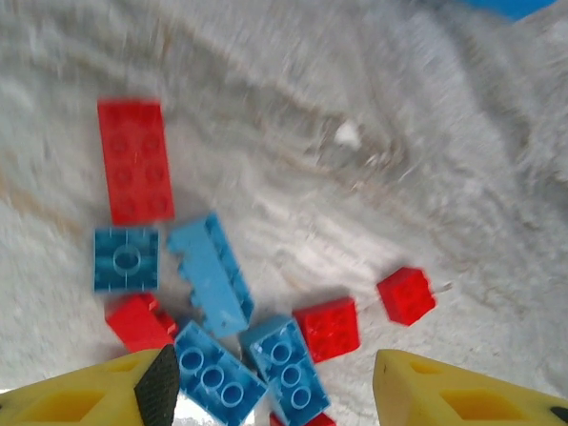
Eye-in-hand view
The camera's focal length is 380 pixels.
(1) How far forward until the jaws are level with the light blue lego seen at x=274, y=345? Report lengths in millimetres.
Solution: 100 mm
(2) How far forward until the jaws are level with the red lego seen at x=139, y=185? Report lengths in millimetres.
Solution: 115 mm
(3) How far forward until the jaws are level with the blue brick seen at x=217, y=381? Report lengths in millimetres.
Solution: 81 mm
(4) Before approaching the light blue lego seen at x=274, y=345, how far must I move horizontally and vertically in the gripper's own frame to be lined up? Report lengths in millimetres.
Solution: Right 2 mm, down 84 mm
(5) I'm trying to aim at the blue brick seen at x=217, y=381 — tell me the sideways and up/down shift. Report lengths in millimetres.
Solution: Left 30 mm, down 94 mm
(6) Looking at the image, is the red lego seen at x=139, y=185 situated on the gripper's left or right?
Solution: Left
